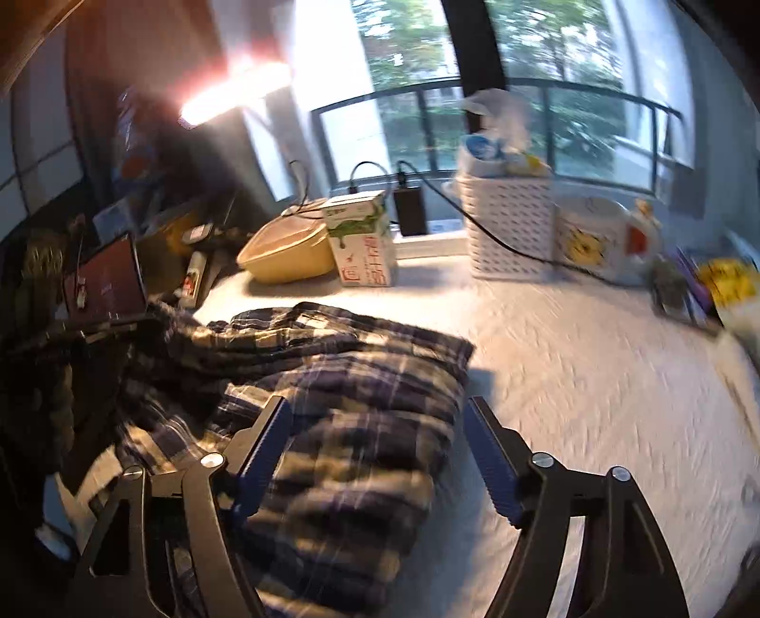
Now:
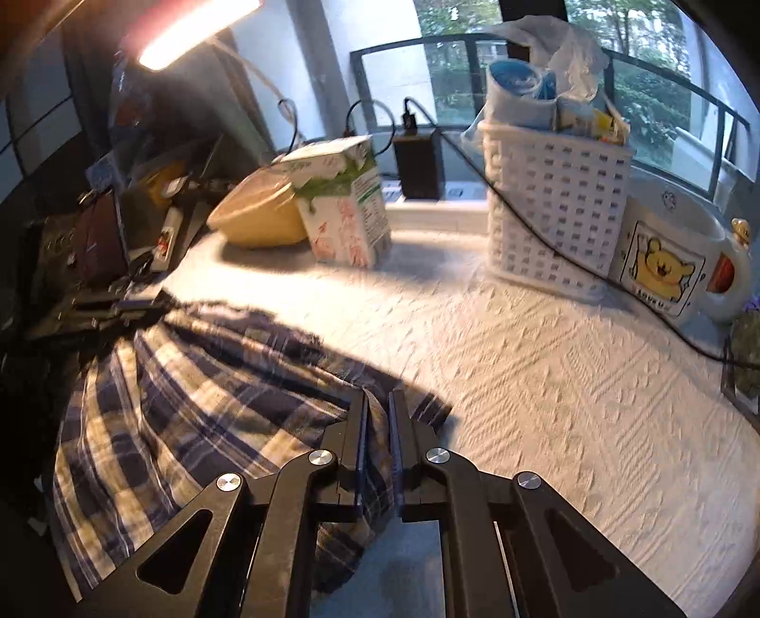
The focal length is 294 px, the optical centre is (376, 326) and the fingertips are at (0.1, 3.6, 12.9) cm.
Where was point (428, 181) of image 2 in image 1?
[418, 221]
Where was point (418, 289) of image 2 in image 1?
[427, 292]
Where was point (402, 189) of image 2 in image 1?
[400, 229]
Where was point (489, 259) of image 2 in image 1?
[471, 267]
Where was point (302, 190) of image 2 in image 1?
[335, 230]
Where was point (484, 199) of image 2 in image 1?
[462, 228]
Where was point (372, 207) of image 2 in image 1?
[386, 241]
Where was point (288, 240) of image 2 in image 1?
[315, 272]
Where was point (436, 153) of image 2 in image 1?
[422, 199]
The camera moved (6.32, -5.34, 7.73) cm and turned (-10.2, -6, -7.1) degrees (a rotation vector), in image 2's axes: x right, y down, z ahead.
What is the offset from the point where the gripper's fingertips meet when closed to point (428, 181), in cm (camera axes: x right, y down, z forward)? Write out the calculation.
Match in image 1: (418, 221)
Lens distortion: large, but it mostly cancels out here
Without the rotation = (418, 221) rotated by (10.2, 6, 7.1) degrees = (473, 163)
Disparity in x = 473 - 428 = 45 px
Pixels from centre = 473 - 376 = 97 px
Depth = (focal length * move right - pixels from centre * move ahead) / disparity = (294 * 6.32 - 97 * 7.73) / 45 = (1858.08 - 749.81) / 45 = 1108.27 / 45 = 24.6 cm
Right of the camera ≈ 4.8 cm
Down from the camera ≈ -13.4 cm
Offset = (right, down, depth) - fingertips = (4.8, -13.4, 24.6) - (0.1, 3.6, 12.9) = (4.7, -17.0, 11.7) cm
Between the fingers? no
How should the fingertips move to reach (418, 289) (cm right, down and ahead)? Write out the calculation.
Match in image 1: (427, 292)
Lens distortion: small
Without the rotation = (427, 292) rotated by (10.2, 6, 7.1) degrees = (469, 245)
Disparity in x = 469 - 418 = 51 px
Pixels from centre = 469 - 376 = 93 px
Depth = (focal length * move right - pixels from centre * move ahead) / disparity = (294 * 6.32 - 93 * 7.73) / 51 = (1858.08 - 718.89) / 51 = 1139.19 / 51 = 22.3 cm
Right of the camera = (x - centre x) * depth / focal length = (418 - 376) * 22.3 / 294 = 3.2 cm
Down from the camera = (y - centre y) * depth / focal length = (289 - 326) * 22.3 / 294 = -2.8 cm
Offset = (right, down, depth) - fingertips = (3.2, -2.8, 22.3) - (0.1, 3.6, 12.9) = (3.1, -6.4, 9.4) cm
Between the fingers? no
